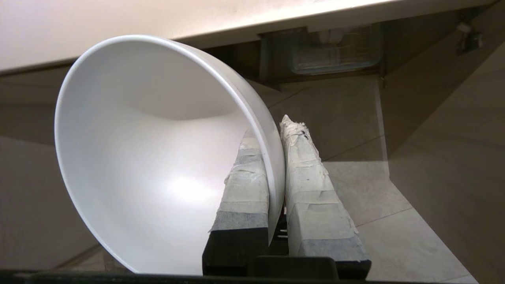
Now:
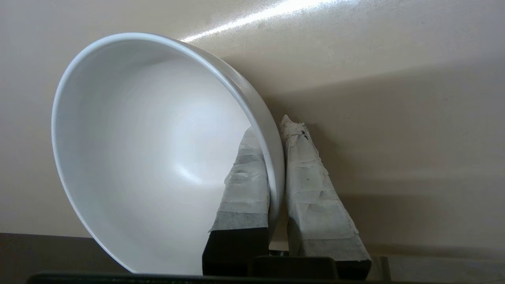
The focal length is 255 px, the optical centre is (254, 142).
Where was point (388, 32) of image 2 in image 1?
out of view
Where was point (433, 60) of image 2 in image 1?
out of view
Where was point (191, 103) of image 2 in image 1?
out of view
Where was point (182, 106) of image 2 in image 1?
out of view
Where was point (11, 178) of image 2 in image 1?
[39, 14]
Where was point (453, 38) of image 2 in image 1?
out of view
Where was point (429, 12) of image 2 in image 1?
out of view
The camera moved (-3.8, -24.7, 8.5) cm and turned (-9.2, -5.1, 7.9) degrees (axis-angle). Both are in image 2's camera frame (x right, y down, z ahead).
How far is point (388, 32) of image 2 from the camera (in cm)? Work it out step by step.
Match in image 1: out of view, so can't triangulate
Depth ≈ 12.2 cm
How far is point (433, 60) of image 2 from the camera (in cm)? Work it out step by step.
Match in image 1: out of view, so can't triangulate
Depth ≈ 12.1 cm
